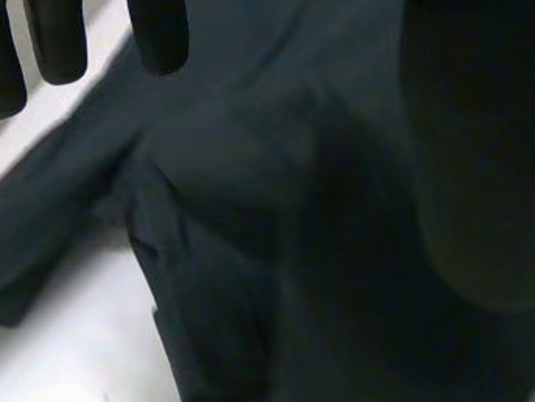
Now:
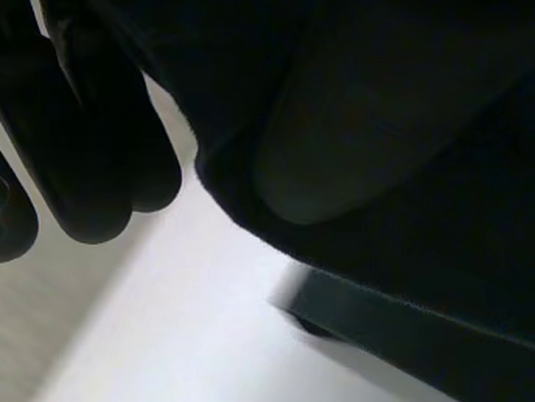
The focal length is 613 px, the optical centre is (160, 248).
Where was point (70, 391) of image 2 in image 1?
out of view
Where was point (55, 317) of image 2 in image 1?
out of view
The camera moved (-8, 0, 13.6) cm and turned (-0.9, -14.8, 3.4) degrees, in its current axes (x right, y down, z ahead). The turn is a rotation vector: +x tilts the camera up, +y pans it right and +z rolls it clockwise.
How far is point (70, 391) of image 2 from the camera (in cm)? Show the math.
In image 1: out of view, so can't triangulate
Depth ~ 57.1 cm
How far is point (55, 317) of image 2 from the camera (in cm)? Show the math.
In image 1: out of view, so can't triangulate
Depth ~ 63.1 cm
